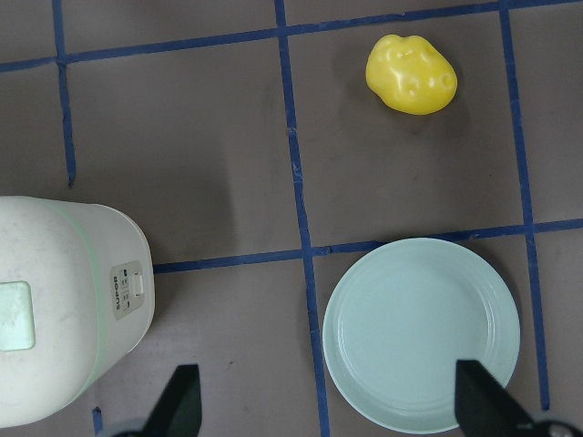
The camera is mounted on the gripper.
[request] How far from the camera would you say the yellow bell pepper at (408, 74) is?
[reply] 40.9 cm
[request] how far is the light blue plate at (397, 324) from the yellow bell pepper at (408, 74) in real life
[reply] 25.8 cm
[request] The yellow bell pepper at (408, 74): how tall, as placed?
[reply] 4.9 cm
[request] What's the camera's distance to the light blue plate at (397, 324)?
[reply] 45.2 cm
